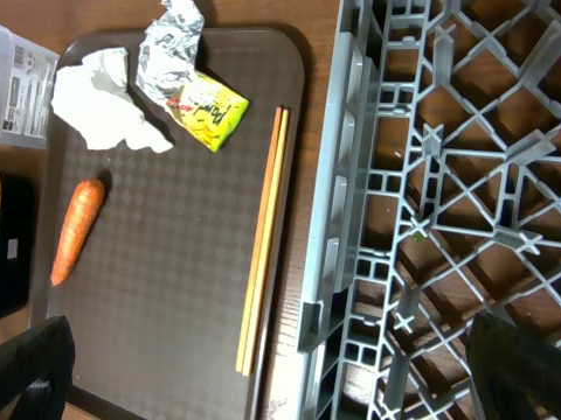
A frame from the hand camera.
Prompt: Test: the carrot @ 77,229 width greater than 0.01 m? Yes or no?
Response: yes

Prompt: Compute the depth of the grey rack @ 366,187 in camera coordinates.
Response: about 11.5 in

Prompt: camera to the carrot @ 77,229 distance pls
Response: about 15.8 in

